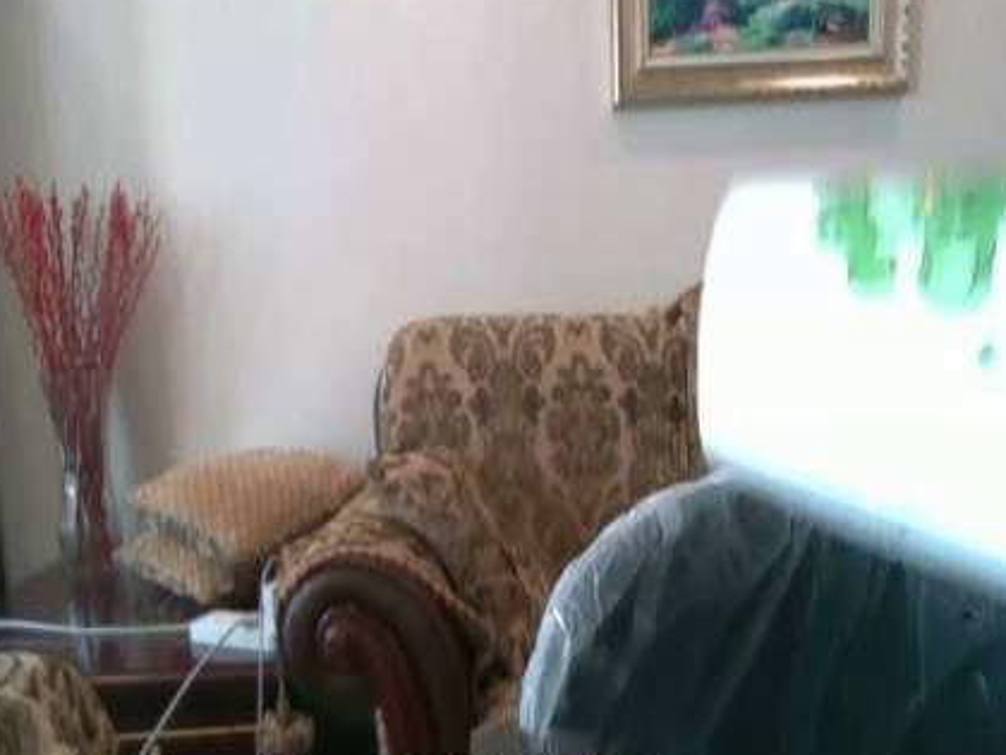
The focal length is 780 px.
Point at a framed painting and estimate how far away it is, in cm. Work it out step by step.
Position in the image: (741, 3)
Endpoints: (614, 8), (908, 8)
Size in pixels = 908 - 614 = 294 px
Real size: about 79.0 cm
Depth = focal length * real size / size in pixels = 780 * 79.0 / 294 = 209.6 cm
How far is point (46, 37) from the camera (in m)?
2.112
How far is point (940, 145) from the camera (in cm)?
212.7
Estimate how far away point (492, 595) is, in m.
1.461
